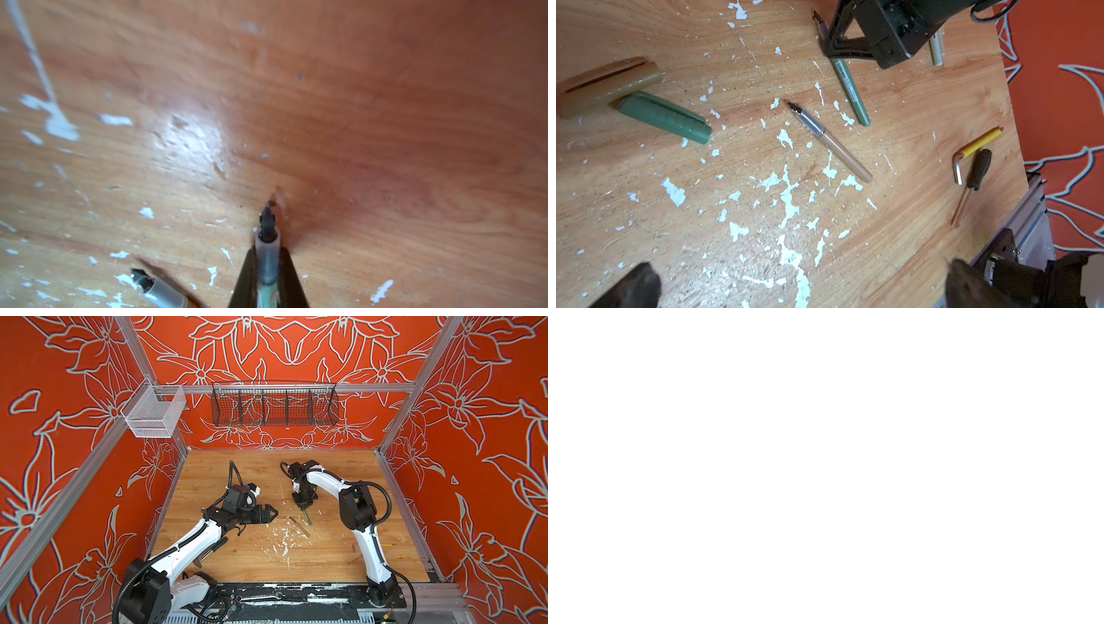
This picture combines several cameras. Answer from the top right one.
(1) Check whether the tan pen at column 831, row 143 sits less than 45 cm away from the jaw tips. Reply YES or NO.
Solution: YES.
